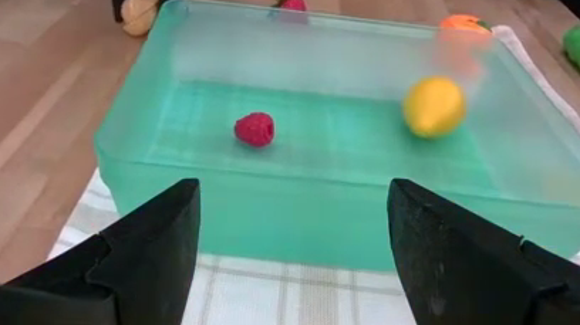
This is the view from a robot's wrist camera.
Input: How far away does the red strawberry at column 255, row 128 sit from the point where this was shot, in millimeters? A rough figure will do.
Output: 309
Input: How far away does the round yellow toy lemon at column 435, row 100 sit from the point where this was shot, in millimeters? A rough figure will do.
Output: 326
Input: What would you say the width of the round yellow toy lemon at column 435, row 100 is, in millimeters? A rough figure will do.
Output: 44
